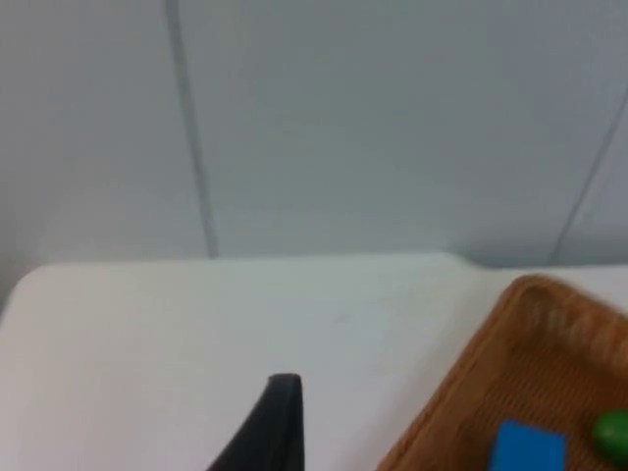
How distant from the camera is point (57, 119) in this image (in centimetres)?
55.6

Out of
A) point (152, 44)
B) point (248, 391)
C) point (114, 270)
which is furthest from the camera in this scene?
point (114, 270)

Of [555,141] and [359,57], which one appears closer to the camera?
[359,57]

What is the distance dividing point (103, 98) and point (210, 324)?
0.25 meters

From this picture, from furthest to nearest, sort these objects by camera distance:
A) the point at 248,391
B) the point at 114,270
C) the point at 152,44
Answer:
the point at 114,270
the point at 248,391
the point at 152,44

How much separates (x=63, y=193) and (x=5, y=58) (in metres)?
0.16

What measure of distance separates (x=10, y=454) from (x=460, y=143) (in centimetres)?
50.9

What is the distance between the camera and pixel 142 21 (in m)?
0.49

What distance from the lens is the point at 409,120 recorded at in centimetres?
57.1

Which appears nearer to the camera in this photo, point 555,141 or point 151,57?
point 151,57

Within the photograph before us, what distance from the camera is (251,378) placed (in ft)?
1.97

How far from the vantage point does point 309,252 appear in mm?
708

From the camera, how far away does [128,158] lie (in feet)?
1.95

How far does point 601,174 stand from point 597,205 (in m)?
0.05

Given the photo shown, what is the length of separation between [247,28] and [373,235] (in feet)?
0.92

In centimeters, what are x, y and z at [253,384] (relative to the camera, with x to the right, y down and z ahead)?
(-6.3, 13.6, 59.5)

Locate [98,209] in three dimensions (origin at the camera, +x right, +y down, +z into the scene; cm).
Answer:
(-23.3, -3.9, 64.4)

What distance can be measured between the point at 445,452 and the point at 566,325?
18.0cm

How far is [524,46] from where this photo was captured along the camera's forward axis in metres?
0.52

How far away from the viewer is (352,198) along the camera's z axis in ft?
2.12

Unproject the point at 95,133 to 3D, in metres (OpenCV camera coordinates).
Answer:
(-0.209, -0.106, 0.570)

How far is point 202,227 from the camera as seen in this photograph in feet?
2.19

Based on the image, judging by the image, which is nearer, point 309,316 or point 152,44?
point 152,44
